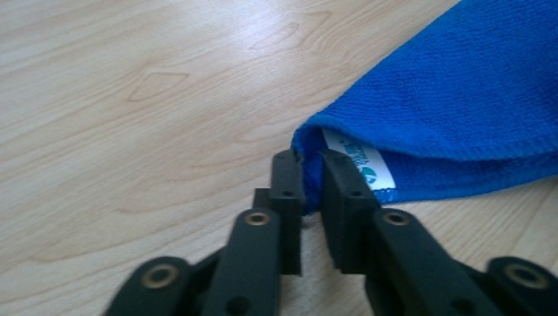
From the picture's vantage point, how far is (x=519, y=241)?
10.7 centimetres

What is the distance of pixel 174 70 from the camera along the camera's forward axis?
14.7 centimetres

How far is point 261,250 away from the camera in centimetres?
6.0

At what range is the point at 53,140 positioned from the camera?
123 millimetres

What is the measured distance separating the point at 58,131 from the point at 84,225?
0.05 metres

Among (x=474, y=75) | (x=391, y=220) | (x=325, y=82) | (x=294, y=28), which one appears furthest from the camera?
(x=294, y=28)

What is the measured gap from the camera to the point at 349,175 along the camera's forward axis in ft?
0.27

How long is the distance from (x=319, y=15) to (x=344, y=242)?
153mm

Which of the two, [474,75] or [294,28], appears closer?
[474,75]

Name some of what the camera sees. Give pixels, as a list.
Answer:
- white sewn-in label (358,161)

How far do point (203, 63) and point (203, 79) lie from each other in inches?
0.47

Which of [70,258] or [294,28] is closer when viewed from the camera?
[70,258]

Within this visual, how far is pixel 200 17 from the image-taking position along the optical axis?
0.564ft

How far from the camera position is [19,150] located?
0.12 metres

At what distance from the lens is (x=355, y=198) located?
0.07m

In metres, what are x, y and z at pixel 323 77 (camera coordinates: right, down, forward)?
(0.023, -0.042, 0.149)

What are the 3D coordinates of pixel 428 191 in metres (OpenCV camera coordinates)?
(0.051, 0.011, 0.097)

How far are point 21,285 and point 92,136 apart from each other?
6.0 cm
